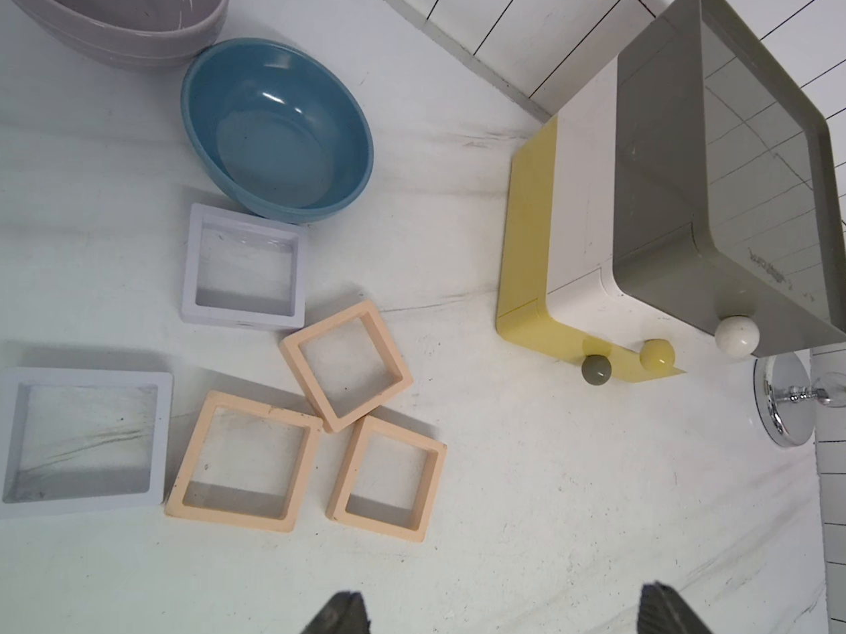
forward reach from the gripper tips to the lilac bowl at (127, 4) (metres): 0.292
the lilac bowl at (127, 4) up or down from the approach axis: up
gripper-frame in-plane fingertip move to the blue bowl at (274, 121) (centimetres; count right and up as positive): [-15.7, 7.9]
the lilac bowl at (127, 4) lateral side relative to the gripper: left
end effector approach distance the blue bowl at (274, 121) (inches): 12.0
